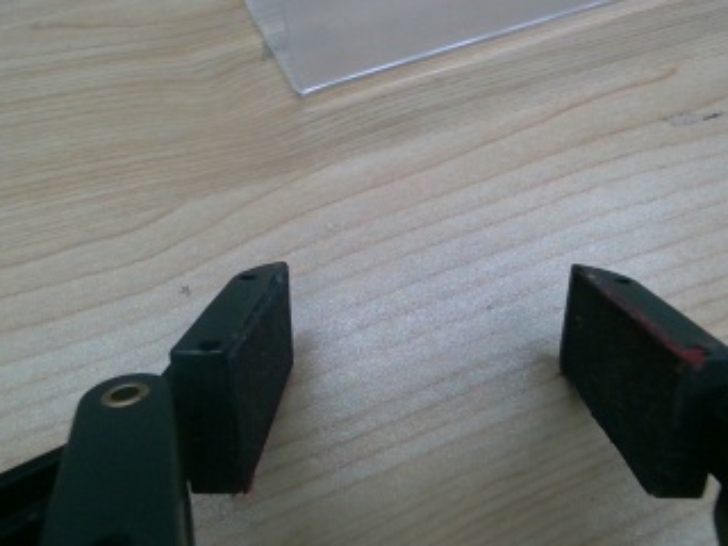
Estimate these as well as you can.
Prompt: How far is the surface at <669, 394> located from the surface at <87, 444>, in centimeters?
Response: 8 centimeters

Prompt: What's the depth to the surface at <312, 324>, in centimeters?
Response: 15 centimeters

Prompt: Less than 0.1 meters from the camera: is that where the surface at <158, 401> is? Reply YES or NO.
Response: YES

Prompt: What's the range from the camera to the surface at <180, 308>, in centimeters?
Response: 15 centimeters

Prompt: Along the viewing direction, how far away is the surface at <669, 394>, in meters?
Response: 0.07 meters

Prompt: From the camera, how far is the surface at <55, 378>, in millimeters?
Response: 143 millimeters

